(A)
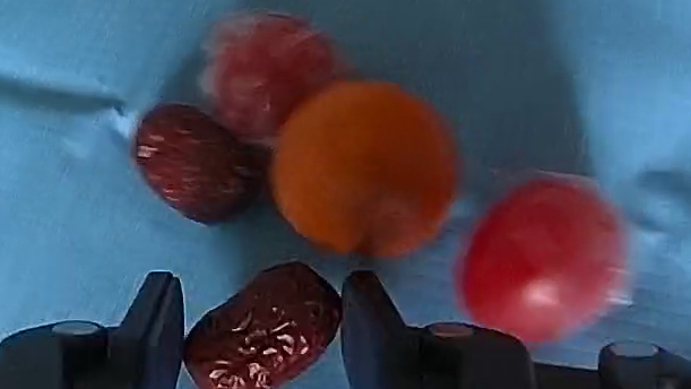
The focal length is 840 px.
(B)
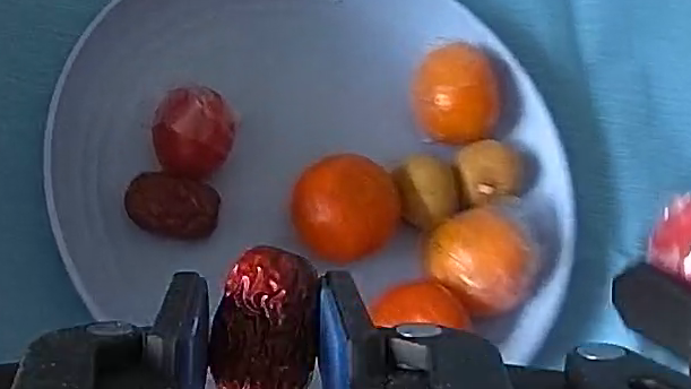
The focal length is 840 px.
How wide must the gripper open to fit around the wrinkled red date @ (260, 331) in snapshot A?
Close to 0.7 inches.
